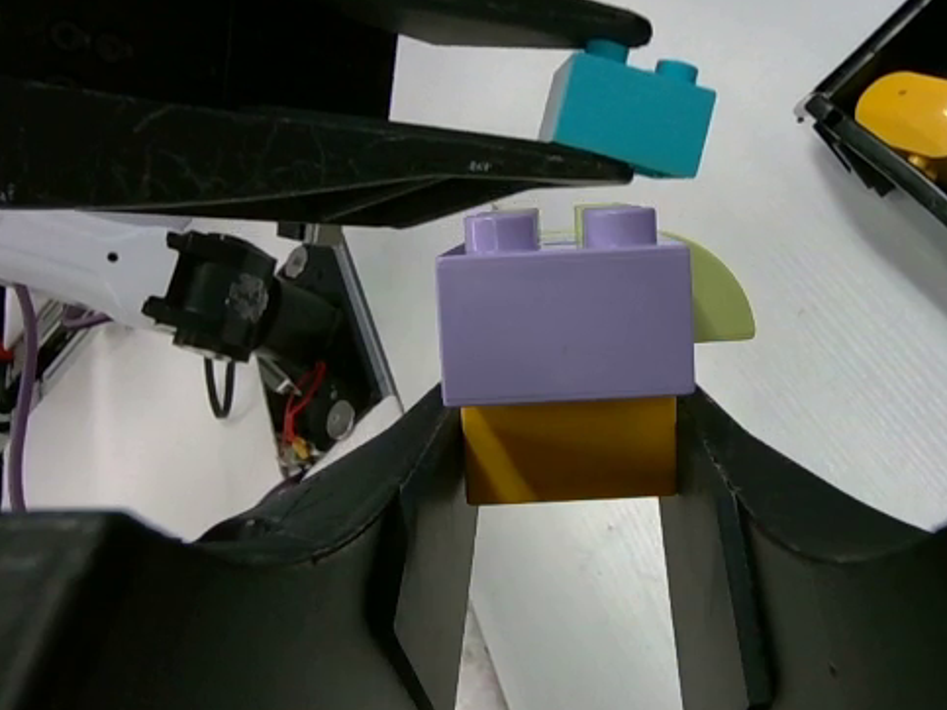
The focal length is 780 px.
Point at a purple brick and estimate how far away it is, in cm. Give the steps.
Pixel: (557, 320)
Endpoints: (440, 311), (691, 299)
Apparent size = sqrt((691 - 440)^2 + (311 - 299)^2) = 251 px
True size ≈ 3.2 cm
Distance = focal length * true size / apparent size = 780 * 3.2 / 251 = 9.9 cm
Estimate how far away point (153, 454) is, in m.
0.746
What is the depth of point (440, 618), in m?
0.100
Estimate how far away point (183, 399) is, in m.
0.743
